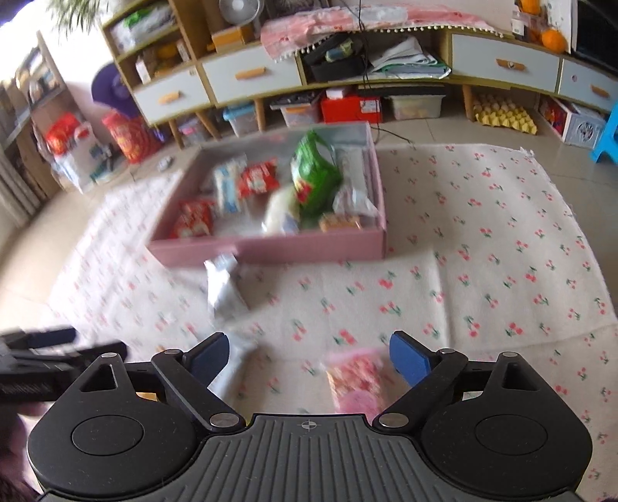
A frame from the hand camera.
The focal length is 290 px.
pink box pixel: x=269, y=248
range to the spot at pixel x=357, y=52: 78.2 cm
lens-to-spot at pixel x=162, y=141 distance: 117.2 cm
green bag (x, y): x=314, y=173
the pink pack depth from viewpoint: 18.6 cm
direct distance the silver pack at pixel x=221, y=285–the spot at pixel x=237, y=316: 3.3 cm
